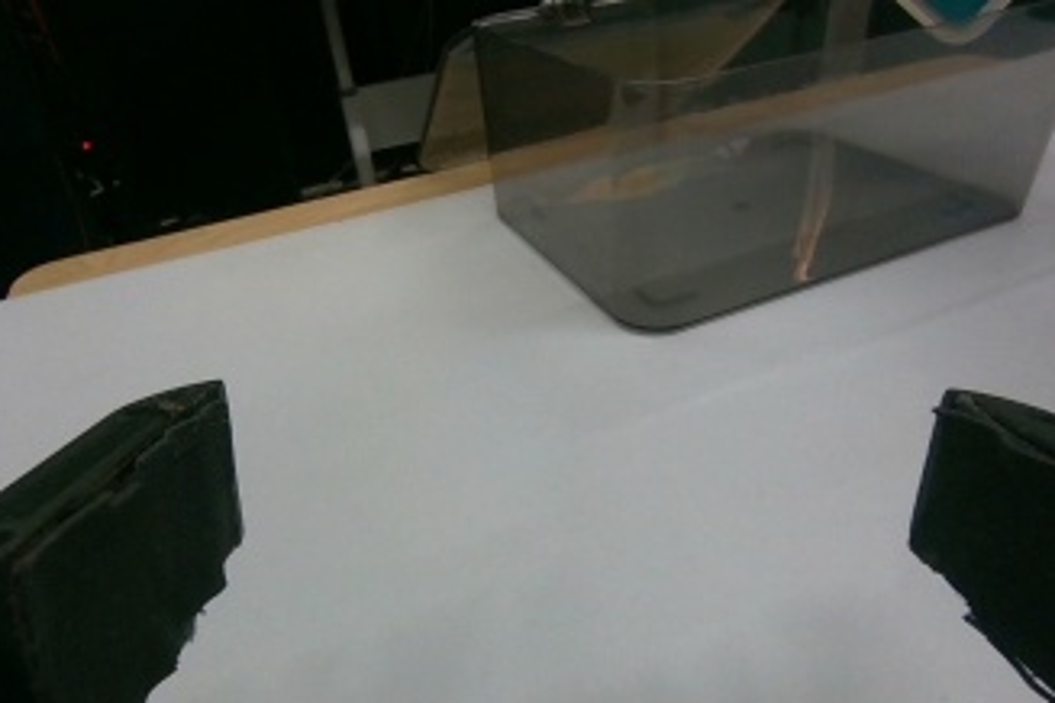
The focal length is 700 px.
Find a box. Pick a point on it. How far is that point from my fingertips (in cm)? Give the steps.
Where the fingertips would meet: pixel (569, 433), depth ~ 11.4 cm
Box: pixel (743, 146), depth ~ 25.0 cm
Forward = object depth - fingertip depth = 25.0 - 11.4 = 13.6 cm
Right of the fingertips ~ 7.4 cm
Down from the fingertips ~ -9.4 cm
Straight-line distance = sqrt(forward**2 + right**2 + down**2) = sqrt(13.6**2 + 7.4**2 + (-9.4)**2) = 18.1 cm
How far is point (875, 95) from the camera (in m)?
0.260
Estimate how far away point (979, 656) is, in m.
0.166
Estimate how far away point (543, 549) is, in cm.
20.4
